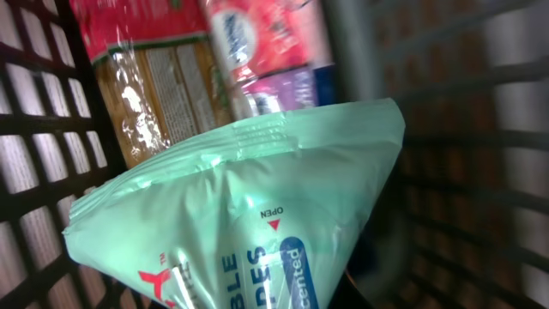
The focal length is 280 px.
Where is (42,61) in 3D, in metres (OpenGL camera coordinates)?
(-0.138, 0.055, -0.166)

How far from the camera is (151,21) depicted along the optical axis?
0.212 metres

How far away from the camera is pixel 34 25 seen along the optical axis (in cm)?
16.8

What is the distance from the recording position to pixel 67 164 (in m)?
0.169

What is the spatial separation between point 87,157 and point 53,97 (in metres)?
0.043

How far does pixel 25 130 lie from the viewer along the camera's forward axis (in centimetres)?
14.4

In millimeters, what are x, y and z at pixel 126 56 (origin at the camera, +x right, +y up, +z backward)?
(-108, 72, -205)

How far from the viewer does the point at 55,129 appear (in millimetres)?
167

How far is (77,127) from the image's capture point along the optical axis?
7.41 inches

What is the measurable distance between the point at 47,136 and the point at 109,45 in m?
0.083

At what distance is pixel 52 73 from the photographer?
0.567 feet

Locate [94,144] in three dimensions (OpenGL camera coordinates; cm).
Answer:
(-12.8, 0.6, -20.0)

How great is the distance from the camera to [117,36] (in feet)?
0.672

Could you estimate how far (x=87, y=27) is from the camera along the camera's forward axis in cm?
20.5
